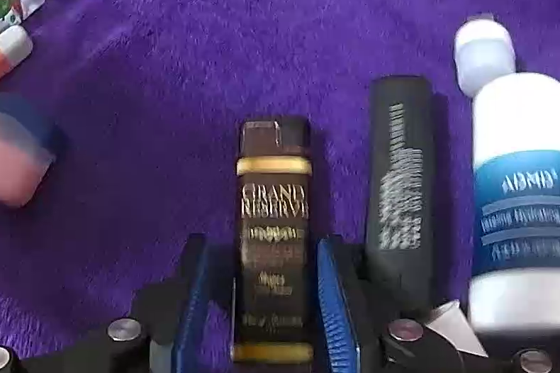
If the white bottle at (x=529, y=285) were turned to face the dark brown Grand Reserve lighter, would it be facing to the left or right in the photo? Left.
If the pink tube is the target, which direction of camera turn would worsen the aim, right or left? Right.
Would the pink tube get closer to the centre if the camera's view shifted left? Yes.
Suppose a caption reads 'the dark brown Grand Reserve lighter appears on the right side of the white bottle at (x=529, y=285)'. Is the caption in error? Yes.
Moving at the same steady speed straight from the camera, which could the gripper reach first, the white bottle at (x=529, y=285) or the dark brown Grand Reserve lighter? The white bottle.
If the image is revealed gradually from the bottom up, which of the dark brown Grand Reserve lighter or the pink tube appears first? The dark brown Grand Reserve lighter.
